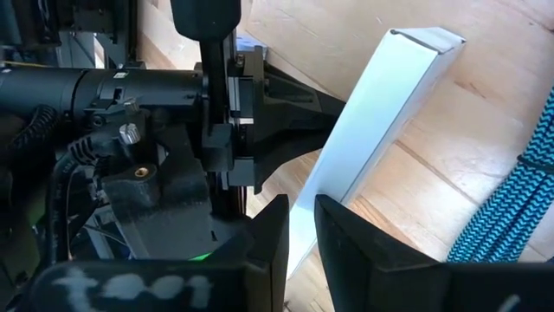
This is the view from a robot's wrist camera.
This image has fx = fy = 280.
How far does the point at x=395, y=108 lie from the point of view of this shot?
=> 0.086 meters
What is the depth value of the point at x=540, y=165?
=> 0.110 meters
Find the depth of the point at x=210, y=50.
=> 0.108 meters
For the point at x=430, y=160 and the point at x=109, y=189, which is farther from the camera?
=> the point at x=430, y=160
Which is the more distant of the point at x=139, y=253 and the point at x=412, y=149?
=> the point at x=412, y=149
